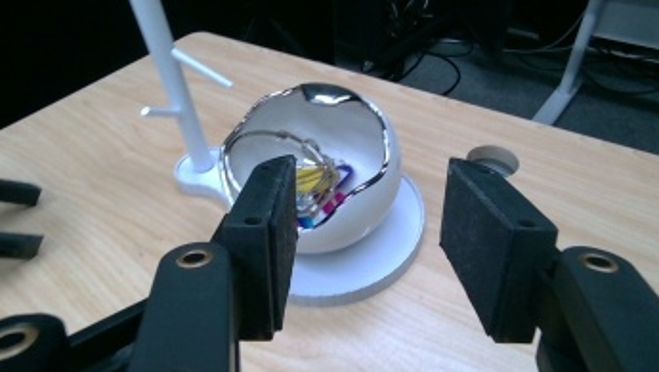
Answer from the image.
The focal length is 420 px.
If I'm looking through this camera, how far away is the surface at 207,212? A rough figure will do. about 16 inches
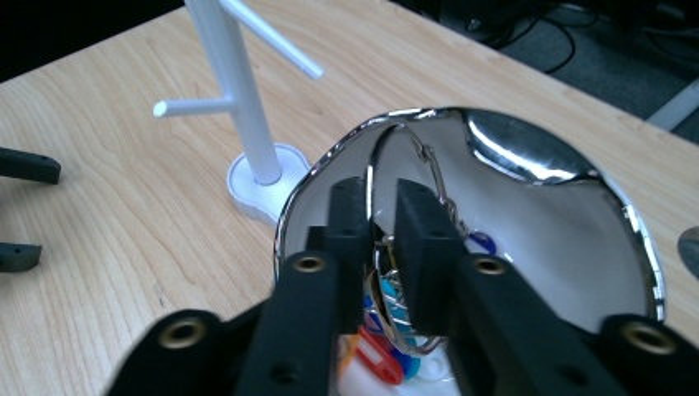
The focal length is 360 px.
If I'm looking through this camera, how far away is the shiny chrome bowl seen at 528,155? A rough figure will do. about 5 inches
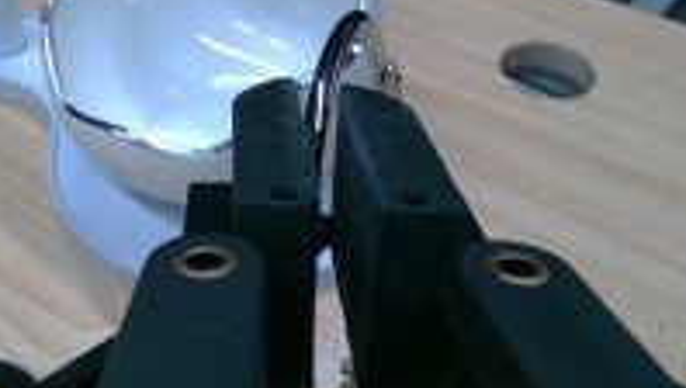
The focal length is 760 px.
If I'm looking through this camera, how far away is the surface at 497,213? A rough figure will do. about 13 inches
